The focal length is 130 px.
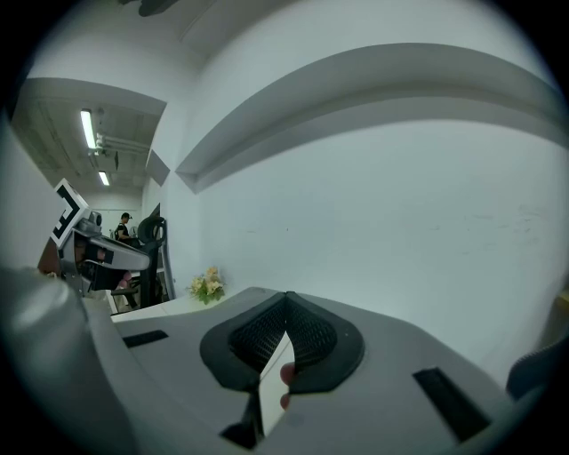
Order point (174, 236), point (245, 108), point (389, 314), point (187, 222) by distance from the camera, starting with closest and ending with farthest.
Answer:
point (389, 314) < point (245, 108) < point (174, 236) < point (187, 222)

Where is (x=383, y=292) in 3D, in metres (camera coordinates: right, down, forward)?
(0.265, 0.179, 0.297)

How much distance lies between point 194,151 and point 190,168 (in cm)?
22.2

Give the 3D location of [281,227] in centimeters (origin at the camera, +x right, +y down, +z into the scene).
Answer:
(-1.6, 0.0, 46.6)

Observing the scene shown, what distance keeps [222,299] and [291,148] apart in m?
0.66

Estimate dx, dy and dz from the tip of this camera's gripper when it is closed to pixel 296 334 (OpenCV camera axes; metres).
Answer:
(0.015, 0.029, -0.020)

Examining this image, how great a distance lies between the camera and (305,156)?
0.41 m

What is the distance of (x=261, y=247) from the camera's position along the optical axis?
515 mm

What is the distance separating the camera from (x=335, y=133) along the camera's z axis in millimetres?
354

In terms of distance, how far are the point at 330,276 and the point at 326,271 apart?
0.02m

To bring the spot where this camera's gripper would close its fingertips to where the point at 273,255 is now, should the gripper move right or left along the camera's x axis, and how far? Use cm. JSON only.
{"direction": "left", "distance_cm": 3.9}

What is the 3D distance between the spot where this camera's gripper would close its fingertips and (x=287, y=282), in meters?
0.38

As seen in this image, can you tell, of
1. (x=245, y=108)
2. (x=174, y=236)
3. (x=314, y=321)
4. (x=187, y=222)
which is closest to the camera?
(x=314, y=321)

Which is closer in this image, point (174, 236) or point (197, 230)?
point (174, 236)

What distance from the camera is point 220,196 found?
665mm

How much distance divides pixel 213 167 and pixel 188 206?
1.108ft

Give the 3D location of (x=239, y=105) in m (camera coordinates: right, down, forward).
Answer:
(-0.159, -0.418, 0.353)

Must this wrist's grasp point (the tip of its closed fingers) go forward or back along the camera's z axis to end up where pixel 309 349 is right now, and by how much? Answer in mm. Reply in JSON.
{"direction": "back", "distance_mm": 34}

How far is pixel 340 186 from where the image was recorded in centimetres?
35.8

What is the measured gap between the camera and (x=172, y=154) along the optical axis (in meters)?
0.69

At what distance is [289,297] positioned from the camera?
9.8 cm

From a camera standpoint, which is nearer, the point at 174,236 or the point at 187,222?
the point at 174,236

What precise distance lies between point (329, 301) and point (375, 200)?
0.32 m

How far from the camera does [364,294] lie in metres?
0.32

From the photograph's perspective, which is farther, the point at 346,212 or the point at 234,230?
the point at 234,230

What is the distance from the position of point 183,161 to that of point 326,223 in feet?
2.78

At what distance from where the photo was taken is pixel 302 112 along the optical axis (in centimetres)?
40.7
